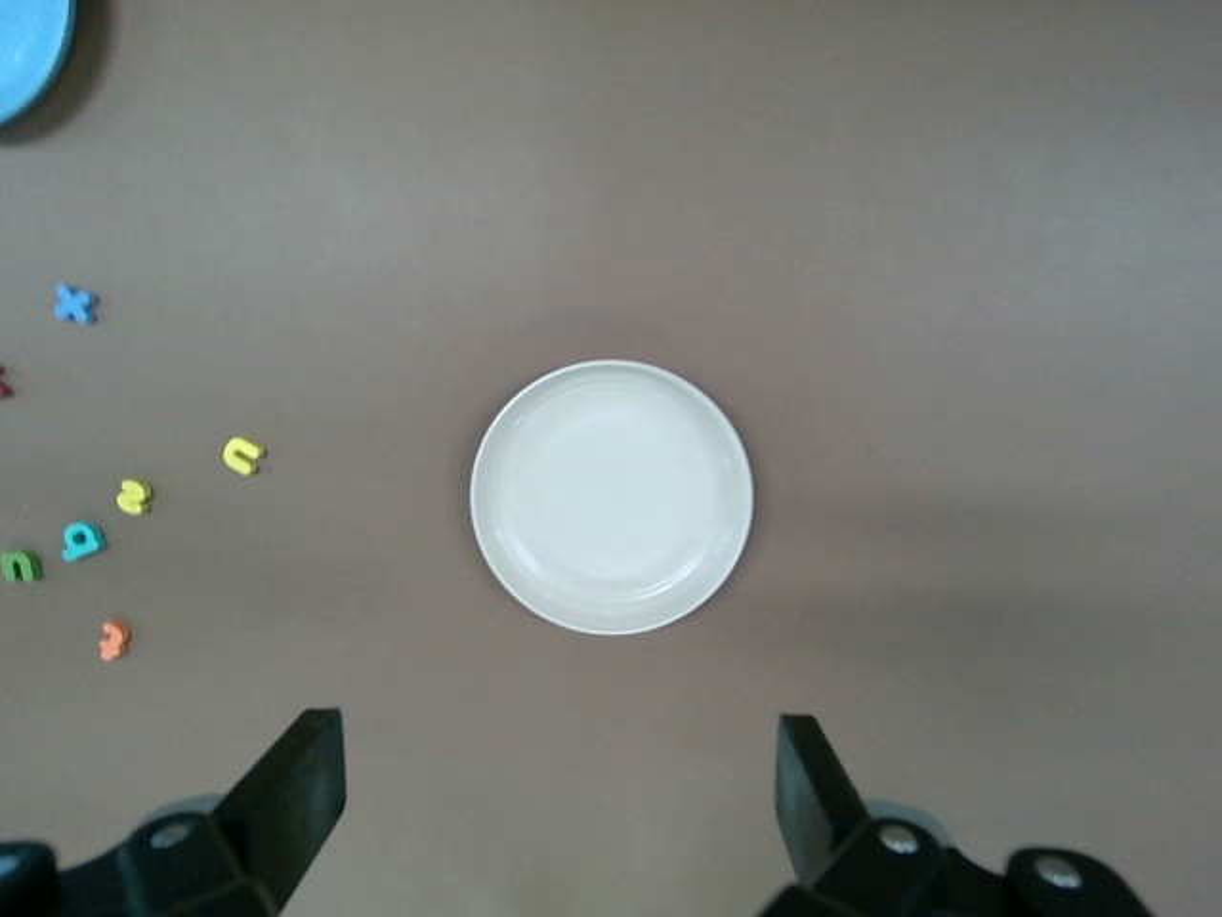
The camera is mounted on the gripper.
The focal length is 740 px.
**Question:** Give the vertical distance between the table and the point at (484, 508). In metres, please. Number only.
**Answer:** 0.018

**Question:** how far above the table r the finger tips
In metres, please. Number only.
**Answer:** 0.380

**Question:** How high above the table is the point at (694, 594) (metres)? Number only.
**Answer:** 0.018

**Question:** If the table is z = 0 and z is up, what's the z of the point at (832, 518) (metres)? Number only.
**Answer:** 0.000

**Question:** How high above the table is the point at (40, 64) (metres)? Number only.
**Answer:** 0.017

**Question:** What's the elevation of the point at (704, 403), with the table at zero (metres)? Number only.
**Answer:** 0.023

